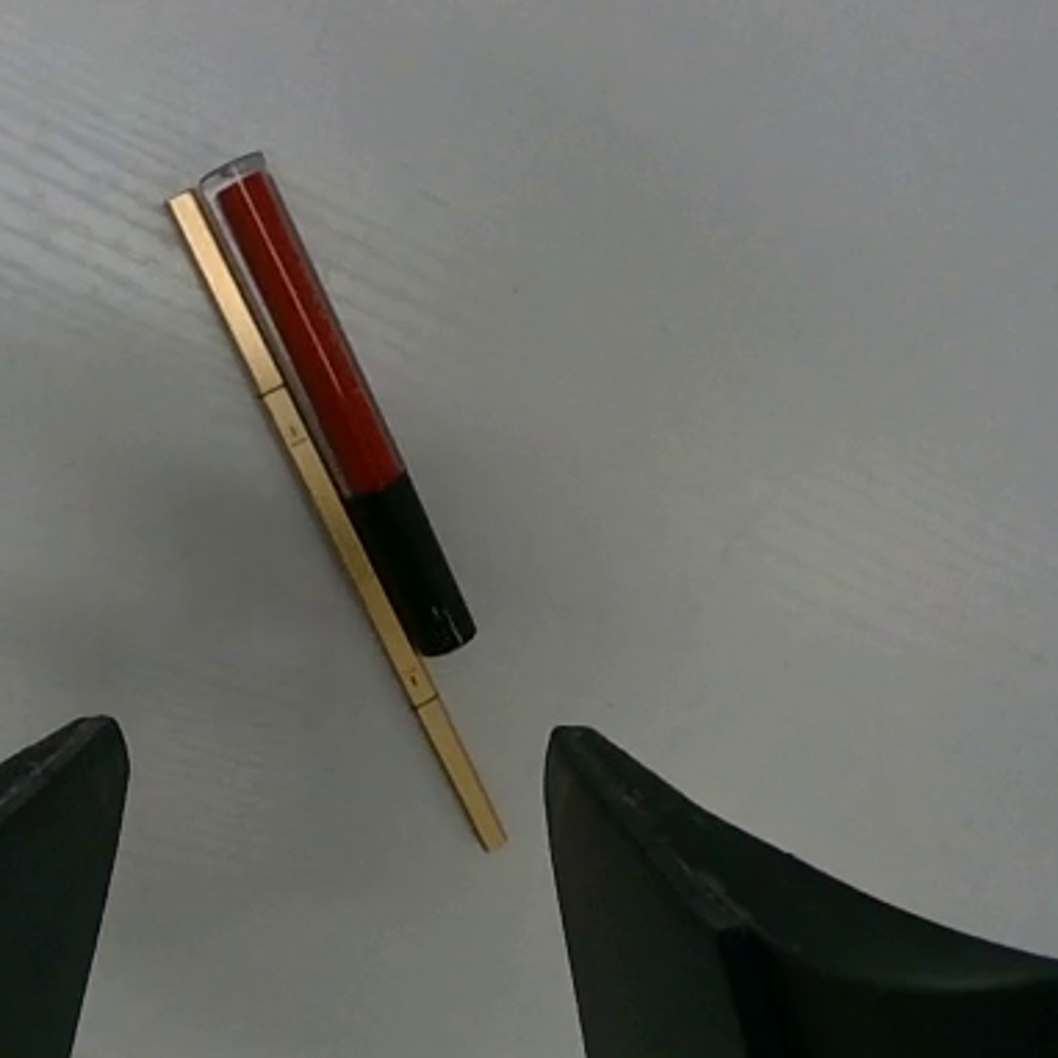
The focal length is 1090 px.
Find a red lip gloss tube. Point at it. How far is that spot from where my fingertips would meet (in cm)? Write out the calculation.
Where the fingertips would meet: pixel (333, 744), depth: about 14.9 cm
Red lip gloss tube: pixel (239, 195), depth: about 19.7 cm
Forward = object depth - fingertip depth = 19.7 - 14.9 = 4.8 cm
Right of the fingertips: about -1.9 cm
Down from the fingertips: about -9.5 cm
Total distance = sqrt(forward^2 + right^2 + down^2) = sqrt(4.8^2 + (-1.9)^2 + (-9.5)^2) = 10.8 cm
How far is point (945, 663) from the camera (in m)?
0.263
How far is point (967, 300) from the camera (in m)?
0.241
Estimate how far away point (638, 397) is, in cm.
23.0
